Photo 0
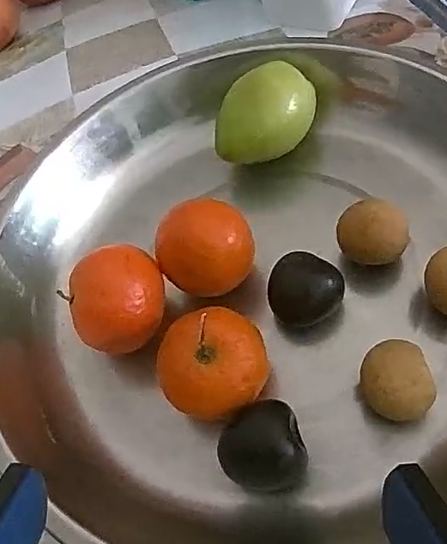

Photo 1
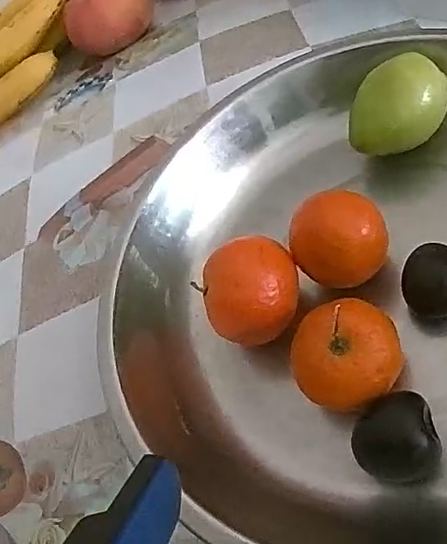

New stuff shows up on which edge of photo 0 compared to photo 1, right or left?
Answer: Right
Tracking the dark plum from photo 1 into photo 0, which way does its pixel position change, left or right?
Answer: Left
